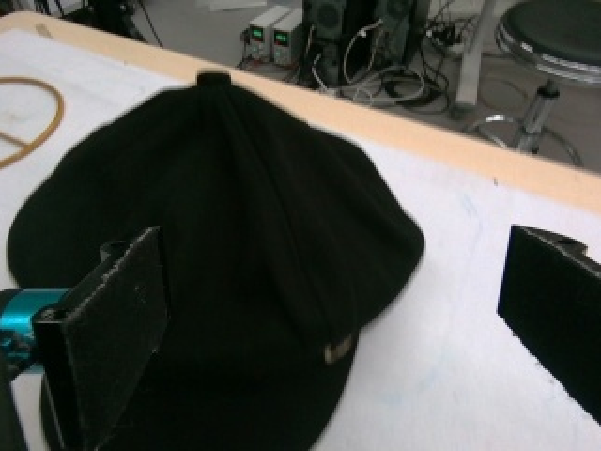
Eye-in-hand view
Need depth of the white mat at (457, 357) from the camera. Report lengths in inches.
9.2 inches
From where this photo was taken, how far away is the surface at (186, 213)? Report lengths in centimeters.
19.2 centimeters
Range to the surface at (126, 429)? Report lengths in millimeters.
188 millimeters
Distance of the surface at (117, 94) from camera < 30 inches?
yes
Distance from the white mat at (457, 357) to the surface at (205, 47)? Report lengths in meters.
1.915 meters
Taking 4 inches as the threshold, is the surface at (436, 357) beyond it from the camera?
yes
